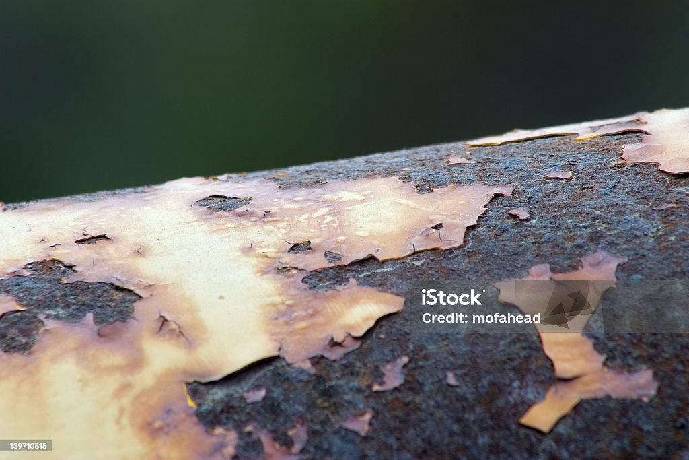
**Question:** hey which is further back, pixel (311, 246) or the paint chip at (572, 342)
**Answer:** Looks like pixel (311, 246).

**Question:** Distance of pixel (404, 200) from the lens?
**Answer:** I'd estimate 16.6 cm.

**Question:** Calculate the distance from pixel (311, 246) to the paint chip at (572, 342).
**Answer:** Best guess: 4.6 cm.

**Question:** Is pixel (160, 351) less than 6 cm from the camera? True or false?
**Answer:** False

